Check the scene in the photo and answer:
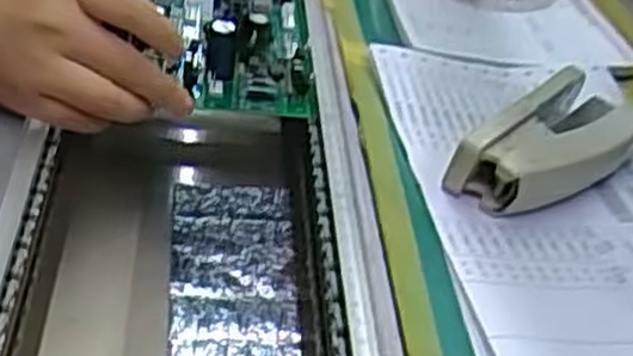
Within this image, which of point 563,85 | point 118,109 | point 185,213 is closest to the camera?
point 118,109

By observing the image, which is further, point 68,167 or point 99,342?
point 68,167

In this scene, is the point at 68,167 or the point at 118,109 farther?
the point at 68,167

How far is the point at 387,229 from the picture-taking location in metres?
0.395

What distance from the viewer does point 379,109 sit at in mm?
467

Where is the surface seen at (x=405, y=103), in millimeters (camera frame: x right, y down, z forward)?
(45, -39, 482)

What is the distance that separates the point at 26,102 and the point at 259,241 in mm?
178

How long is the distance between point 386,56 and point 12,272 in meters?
0.238

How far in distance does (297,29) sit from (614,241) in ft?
0.773

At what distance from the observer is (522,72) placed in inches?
20.97

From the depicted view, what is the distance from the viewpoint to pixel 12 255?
36.8 cm

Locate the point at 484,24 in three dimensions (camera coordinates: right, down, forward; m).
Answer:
(0.102, -0.094, 0.579)

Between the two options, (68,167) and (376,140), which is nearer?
(376,140)

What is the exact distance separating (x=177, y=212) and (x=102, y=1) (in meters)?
0.180

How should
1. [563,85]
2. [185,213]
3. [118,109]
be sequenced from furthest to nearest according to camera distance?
[185,213] > [563,85] > [118,109]

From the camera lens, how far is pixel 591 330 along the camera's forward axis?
363 millimetres

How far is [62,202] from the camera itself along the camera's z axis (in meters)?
0.567

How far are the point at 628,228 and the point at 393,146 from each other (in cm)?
11.0

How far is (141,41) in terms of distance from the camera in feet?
1.426

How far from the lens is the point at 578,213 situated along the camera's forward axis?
0.436 metres

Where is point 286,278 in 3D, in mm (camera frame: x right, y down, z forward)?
(-18, 57, 521)

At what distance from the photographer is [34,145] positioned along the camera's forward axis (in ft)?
1.381

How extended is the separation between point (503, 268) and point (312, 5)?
0.252 meters
